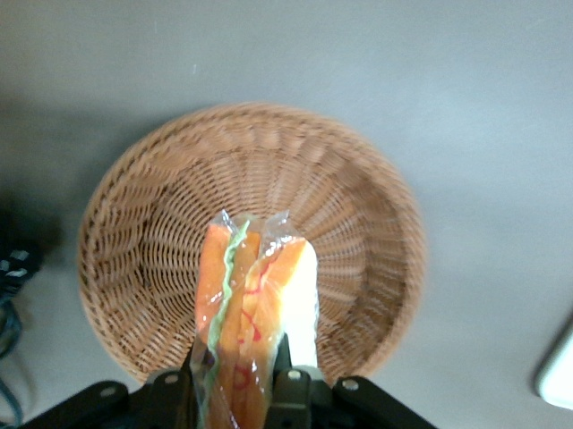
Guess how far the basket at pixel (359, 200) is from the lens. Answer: 31.7 centimeters
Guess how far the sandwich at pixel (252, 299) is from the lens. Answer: 14.0 centimeters
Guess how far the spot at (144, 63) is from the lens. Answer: 28.3 centimeters
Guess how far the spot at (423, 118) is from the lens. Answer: 31.8 centimeters
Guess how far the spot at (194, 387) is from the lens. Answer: 12.1 centimeters
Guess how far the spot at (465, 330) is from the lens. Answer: 39.7 centimeters
